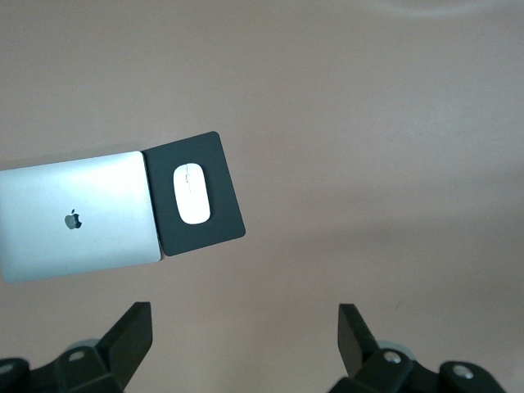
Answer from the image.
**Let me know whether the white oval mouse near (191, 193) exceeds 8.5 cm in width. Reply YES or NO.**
NO

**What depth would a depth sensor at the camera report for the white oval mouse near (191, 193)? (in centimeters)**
58.8 cm

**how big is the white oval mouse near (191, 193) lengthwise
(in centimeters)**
11.2 cm

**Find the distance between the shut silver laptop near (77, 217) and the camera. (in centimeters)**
58.6 cm

